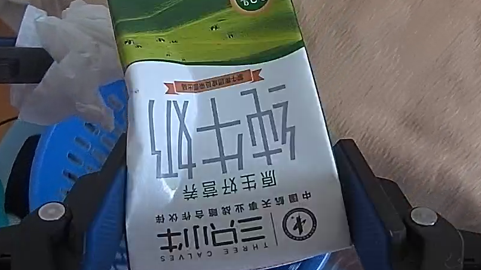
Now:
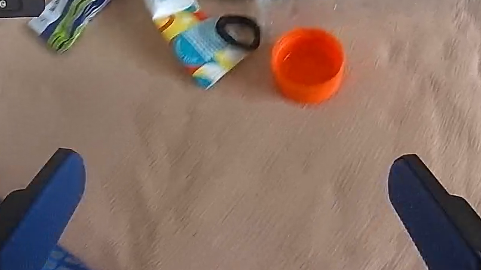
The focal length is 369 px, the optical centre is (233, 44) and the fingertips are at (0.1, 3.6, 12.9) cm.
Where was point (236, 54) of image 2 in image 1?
out of view
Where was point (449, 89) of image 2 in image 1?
out of view
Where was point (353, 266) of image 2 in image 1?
out of view
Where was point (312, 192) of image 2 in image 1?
[457, 27]
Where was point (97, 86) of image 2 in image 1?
out of view
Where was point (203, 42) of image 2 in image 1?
out of view
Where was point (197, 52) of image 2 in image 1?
out of view
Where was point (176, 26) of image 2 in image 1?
out of view
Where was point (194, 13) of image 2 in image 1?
out of view
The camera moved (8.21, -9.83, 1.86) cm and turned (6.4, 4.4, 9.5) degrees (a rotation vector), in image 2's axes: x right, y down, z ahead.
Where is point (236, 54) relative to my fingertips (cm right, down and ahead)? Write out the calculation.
Match in image 1: out of view, so can't triangulate
Depth ≈ 25.8 cm
Right of the camera = (x - centre x) * depth / focal length = (236 - 233) * 25.8 / 369 = 0.2 cm
Down from the camera = (y - centre y) * depth / focal length = (54 - 44) * 25.8 / 369 = 0.7 cm
Offset = (right, down, depth) - fingertips = (0.2, 0.7, 25.8) - (0.1, 3.6, 12.9) = (0.1, -2.9, 12.9) cm
Between the fingers? no
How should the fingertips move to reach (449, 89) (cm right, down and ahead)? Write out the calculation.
Match in image 1: out of view, so can't triangulate
Depth ≈ 21.6 cm
Right of the camera ≈ 14.5 cm
Down from the camera ≈ 3.1 cm
Offset = (right, down, depth) - fingertips = (14.5, 3.1, 21.6) - (0.1, 3.6, 12.9) = (14.4, -0.5, 8.7) cm
Between the fingers? no
